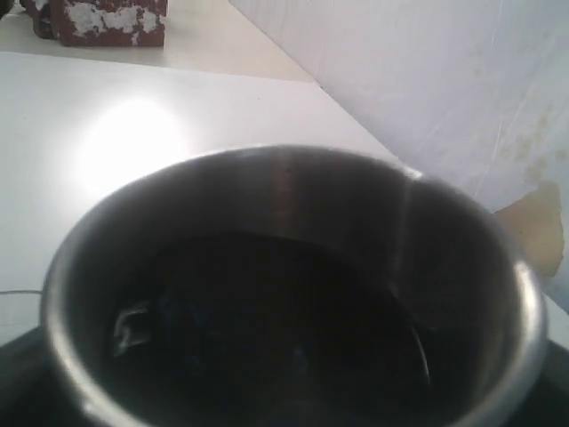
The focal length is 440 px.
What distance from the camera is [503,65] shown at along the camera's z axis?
627 millimetres

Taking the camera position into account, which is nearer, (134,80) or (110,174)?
(110,174)

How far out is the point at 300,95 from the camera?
107.8cm

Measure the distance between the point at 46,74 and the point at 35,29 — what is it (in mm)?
297

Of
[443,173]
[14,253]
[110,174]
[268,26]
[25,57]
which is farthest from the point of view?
[268,26]

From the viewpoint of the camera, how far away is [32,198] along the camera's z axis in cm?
49.2

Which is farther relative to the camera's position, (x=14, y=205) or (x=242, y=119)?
(x=242, y=119)

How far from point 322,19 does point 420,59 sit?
0.485 metres

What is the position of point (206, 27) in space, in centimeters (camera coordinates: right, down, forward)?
(-28.9, -62.2, 165.2)

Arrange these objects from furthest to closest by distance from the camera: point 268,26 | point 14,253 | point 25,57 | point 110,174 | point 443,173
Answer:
point 268,26
point 25,57
point 443,173
point 110,174
point 14,253

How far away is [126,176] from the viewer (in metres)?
0.575

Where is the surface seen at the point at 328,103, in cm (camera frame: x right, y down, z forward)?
(10.8, -21.7, 106.1)

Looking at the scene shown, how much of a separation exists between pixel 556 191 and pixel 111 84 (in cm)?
79.2

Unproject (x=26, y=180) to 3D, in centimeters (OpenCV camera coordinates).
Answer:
(-30.4, -1.5, 52.3)

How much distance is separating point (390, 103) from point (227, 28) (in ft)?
3.432

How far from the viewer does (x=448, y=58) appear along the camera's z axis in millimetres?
733

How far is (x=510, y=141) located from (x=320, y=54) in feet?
2.283

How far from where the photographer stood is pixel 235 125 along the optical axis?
81.3cm

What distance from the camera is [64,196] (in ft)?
1.669

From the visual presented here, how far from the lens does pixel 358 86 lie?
100.0 centimetres

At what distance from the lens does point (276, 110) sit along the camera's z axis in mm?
941

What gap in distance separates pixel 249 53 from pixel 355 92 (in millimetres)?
515

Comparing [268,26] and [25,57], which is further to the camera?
[268,26]
